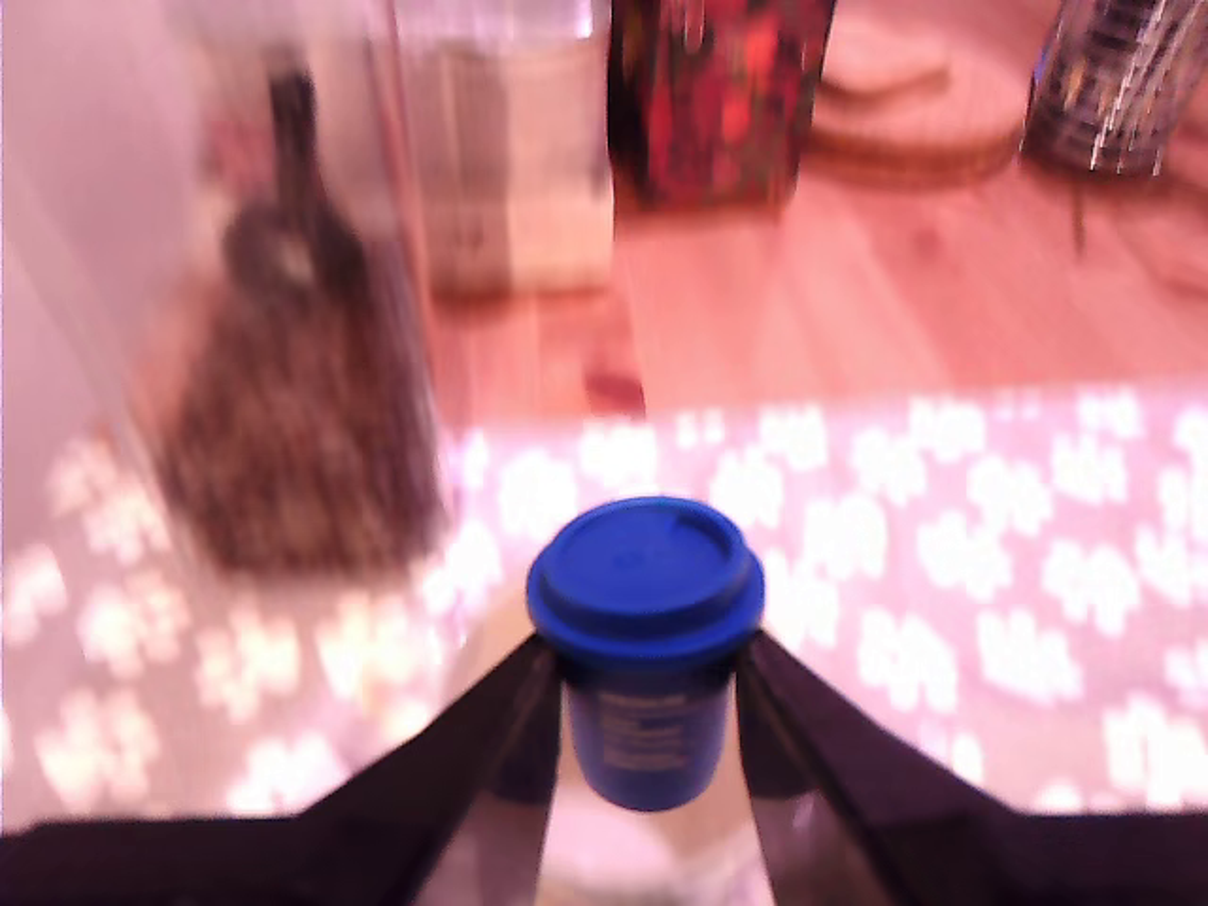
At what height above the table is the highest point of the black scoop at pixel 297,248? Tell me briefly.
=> Its top is 17.1 cm up.
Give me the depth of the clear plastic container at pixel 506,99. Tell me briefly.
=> Depth: 36.6 cm.
